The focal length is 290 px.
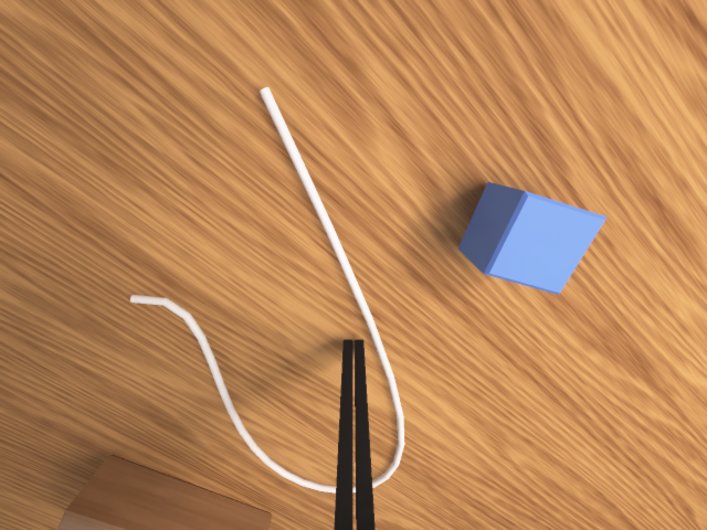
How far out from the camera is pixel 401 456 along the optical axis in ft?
0.621

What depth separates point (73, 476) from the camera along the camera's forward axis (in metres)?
0.198

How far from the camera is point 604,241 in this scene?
0.134 meters

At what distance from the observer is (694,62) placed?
10.8cm

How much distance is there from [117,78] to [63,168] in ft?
0.152

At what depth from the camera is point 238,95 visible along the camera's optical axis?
11.3 centimetres

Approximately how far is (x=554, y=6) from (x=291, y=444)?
0.248m

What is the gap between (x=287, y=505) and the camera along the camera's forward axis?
0.686ft

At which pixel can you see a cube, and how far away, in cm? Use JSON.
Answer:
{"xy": [528, 237], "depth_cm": 10.1}

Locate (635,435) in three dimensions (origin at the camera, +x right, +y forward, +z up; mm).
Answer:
(176, 181, -106)

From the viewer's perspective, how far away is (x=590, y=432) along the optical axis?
180 mm

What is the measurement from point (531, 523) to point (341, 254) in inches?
10.01

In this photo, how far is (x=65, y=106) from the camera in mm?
115

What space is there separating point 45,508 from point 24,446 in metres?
0.066

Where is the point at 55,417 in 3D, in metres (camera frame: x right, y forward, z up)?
(-0.182, 0.178, -0.094)
